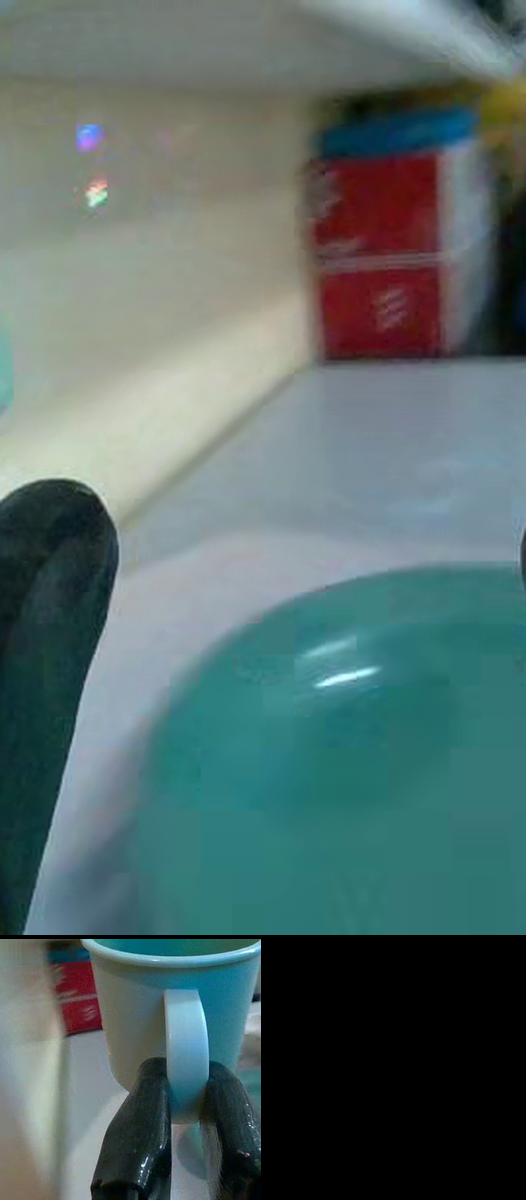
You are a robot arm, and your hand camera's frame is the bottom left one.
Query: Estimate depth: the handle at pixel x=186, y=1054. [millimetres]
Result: 79 millimetres or so.
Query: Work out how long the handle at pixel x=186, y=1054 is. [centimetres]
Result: It's 4 centimetres long.
